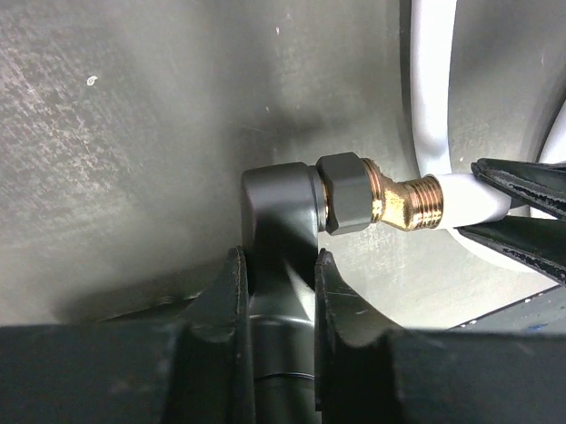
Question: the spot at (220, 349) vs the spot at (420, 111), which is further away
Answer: the spot at (420, 111)

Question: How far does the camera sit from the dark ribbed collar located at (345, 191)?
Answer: 12.1 cm

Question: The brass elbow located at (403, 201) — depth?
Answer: 13.2 cm

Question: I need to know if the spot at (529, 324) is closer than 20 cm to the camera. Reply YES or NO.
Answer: NO

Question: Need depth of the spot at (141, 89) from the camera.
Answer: 12.1 cm

